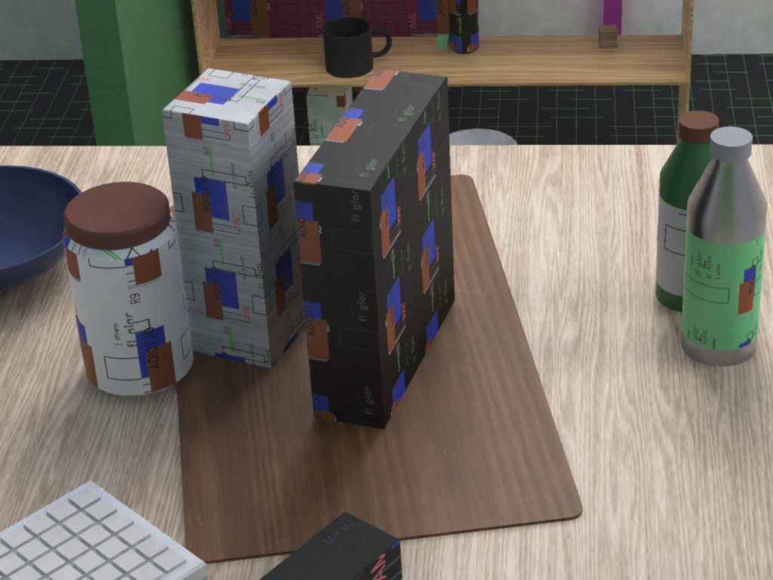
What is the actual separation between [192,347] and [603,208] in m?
0.40

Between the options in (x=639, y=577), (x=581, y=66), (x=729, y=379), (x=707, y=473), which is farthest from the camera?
(x=581, y=66)

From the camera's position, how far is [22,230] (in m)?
1.63

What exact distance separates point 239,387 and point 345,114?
0.23m

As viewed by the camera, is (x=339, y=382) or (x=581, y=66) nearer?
(x=339, y=382)

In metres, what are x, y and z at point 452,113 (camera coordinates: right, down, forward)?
(0.131, -0.349, 3.696)

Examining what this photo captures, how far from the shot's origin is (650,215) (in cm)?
161.3

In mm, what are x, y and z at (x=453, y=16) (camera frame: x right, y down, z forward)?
(119, -488, 3335)

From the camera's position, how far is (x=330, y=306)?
52.23 inches

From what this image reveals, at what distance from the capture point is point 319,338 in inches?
52.99

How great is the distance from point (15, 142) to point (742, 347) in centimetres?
250.0

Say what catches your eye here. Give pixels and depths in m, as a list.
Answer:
- jar [127,288]: 1.363 m

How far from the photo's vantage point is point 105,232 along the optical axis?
134.2 centimetres

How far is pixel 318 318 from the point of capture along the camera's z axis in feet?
4.38

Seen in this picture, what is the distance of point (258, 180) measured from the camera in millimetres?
1361

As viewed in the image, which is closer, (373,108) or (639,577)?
(639,577)

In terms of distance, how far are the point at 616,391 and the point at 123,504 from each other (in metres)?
0.38

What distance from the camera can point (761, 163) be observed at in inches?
66.11
